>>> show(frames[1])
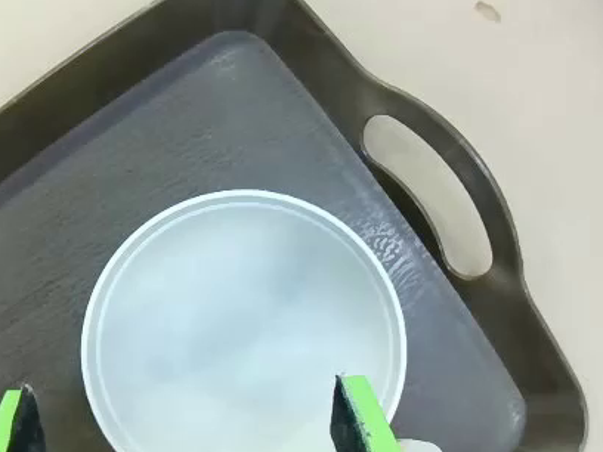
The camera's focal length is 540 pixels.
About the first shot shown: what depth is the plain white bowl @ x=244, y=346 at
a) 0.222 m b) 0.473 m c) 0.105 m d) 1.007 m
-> a)
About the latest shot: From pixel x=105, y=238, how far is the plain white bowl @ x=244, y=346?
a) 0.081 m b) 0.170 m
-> a)
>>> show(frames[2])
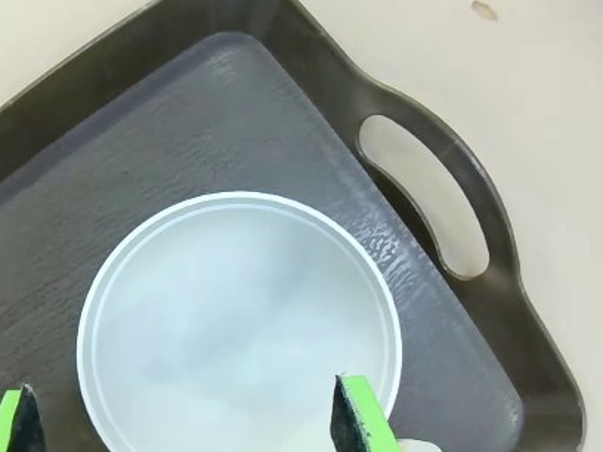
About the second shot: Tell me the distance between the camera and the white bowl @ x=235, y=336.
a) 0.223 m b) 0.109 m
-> a)
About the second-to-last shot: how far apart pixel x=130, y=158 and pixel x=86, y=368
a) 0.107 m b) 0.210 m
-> a)
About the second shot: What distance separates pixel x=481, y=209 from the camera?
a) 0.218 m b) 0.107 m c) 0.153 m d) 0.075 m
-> a)
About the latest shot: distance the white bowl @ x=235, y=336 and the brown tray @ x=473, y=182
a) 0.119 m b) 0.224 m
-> a)
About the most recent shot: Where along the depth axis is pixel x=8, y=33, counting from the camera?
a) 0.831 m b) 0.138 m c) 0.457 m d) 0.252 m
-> d)
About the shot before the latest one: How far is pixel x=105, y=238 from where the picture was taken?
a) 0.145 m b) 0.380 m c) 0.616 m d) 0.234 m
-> d)
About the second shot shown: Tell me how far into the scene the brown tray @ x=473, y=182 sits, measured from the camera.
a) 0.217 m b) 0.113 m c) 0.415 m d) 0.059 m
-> a)
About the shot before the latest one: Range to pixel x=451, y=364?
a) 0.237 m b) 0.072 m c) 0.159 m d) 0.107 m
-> a)
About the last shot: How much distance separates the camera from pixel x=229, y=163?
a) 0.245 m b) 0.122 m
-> a)
